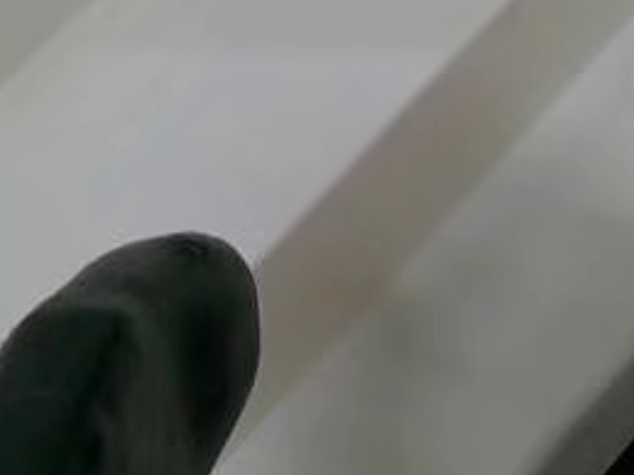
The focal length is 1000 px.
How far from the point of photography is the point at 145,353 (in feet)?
0.244

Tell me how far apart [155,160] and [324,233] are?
45 mm

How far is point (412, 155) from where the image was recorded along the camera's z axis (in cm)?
14.7

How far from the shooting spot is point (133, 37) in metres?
0.197

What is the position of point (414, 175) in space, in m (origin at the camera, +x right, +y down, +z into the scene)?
(0.015, -0.009, 0.147)

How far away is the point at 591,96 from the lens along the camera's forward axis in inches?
5.74

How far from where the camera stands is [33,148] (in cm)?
19.5

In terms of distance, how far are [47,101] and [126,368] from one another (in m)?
0.140

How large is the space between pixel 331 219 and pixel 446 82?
1.06 inches

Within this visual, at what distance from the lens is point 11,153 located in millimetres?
197

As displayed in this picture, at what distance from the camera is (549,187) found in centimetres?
14.0

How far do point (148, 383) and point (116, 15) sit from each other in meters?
0.144

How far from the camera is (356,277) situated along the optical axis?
0.144 m

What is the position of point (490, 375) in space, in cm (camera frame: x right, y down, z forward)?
(2.3, 1.8, 12.9)

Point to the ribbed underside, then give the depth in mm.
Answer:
[182,69], 185 mm
